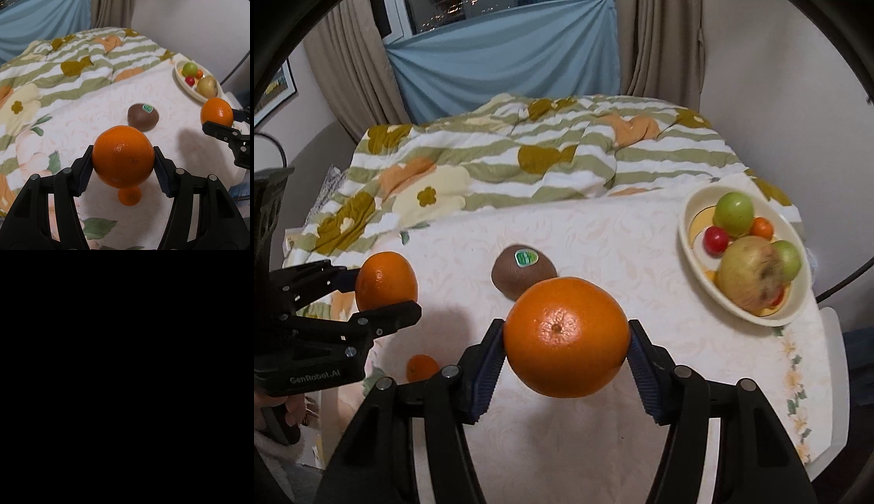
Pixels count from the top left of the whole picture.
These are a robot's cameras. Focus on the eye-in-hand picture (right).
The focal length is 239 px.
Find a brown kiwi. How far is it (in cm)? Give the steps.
Position in the image: (523, 275)
Edges: (493, 283), (544, 254)
Span in pixels = sqrt((544 - 493)^2 + (283 - 254)^2) = 59 px
Real span ≈ 5.6 cm
Distance = focal length * real span / span in pixels = 239 * 5.6 / 59 = 22.7 cm
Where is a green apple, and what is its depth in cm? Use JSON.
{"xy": [733, 214], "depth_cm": 21.8}
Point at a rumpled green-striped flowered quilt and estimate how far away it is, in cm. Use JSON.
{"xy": [525, 163], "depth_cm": 62.3}
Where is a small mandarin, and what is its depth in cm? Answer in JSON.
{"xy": [421, 367], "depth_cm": 17.7}
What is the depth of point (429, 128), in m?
0.773
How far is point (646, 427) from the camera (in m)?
0.160
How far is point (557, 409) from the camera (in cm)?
17.8
